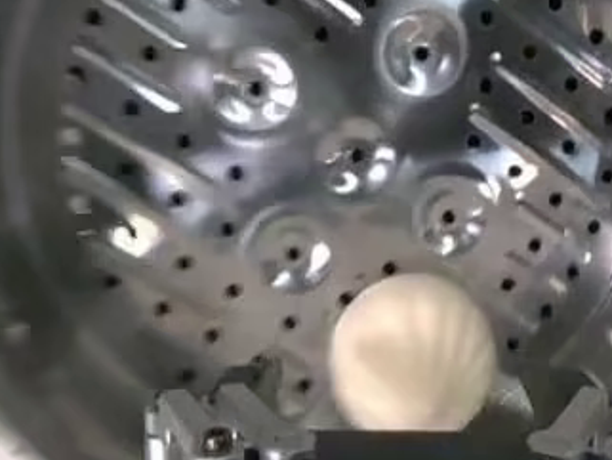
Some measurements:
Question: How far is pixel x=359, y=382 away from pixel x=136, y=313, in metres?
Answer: About 0.103 metres.

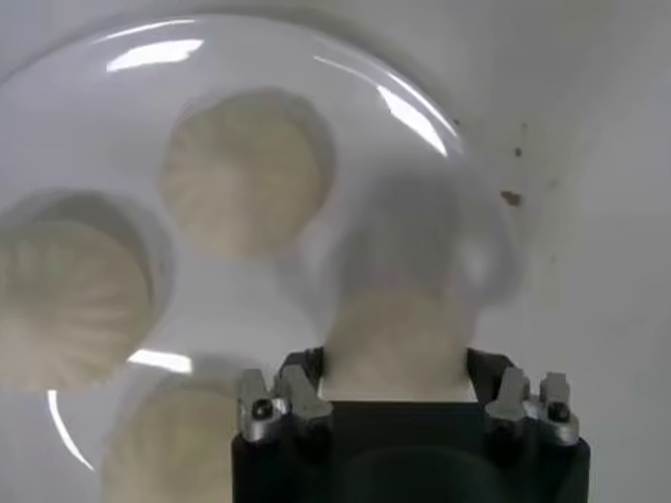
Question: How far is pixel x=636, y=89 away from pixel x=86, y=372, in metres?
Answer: About 0.363 metres.

